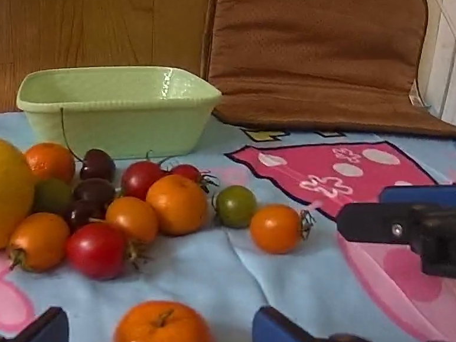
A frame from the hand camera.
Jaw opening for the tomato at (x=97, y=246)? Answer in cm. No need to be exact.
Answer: 3 cm
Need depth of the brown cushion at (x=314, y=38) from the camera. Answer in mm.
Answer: 558 mm
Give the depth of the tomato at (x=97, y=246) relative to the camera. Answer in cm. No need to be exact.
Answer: 22 cm
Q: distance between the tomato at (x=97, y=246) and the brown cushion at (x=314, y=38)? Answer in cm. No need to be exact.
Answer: 49 cm
